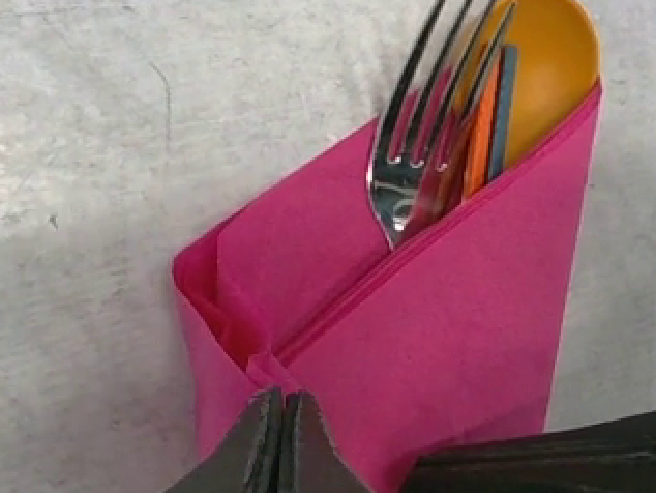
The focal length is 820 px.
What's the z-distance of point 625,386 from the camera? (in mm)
Estimated at 254 mm.
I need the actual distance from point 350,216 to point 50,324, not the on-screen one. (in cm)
Just about 7.9 cm.
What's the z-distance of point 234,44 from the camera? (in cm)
20.3 cm, roughly.
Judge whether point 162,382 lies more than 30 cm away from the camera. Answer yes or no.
No.
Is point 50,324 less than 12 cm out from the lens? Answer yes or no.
No.
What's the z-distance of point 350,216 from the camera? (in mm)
212 mm from the camera.
